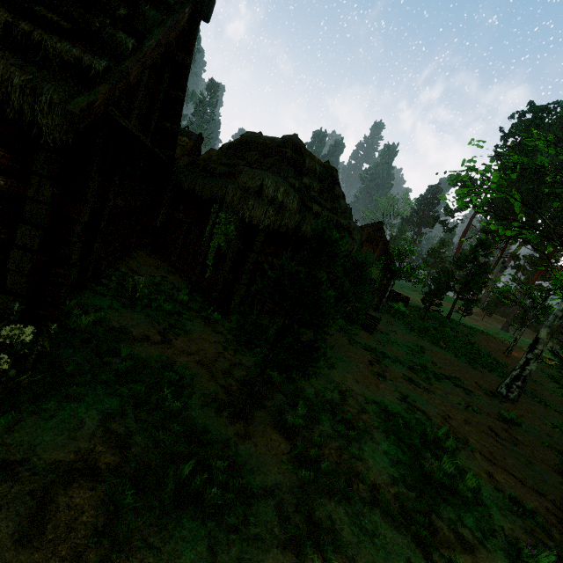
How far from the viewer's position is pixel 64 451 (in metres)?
3.25

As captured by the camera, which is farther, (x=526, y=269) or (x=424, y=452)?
(x=526, y=269)

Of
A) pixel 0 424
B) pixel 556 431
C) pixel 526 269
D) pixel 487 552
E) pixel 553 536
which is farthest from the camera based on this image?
pixel 526 269

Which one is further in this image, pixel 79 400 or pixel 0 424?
pixel 79 400

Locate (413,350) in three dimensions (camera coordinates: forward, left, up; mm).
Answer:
(14648, -6844, -3593)

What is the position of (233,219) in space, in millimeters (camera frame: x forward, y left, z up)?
(9453, 1610, 2083)

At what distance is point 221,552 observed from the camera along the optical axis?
2.95 metres

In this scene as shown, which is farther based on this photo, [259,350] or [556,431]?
[556,431]

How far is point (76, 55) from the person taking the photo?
4.01 m

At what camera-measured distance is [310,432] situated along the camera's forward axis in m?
5.34

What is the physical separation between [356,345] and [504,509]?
23.4ft

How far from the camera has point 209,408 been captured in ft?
15.9

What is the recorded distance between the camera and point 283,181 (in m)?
8.88

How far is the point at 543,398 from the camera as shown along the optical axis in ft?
50.1

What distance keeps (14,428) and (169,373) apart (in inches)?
86.5

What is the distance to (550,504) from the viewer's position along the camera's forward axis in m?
6.23

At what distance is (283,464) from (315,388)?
2.79m

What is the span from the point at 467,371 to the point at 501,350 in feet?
41.1

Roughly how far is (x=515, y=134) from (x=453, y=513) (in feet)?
211

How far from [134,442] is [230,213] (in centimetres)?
740

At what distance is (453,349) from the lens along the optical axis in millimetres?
17938

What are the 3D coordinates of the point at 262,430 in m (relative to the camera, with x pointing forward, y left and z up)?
(4.87, 0.33, -2.58)

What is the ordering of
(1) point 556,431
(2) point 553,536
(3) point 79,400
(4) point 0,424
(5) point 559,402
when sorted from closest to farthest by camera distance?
(4) point 0,424, (3) point 79,400, (2) point 553,536, (1) point 556,431, (5) point 559,402
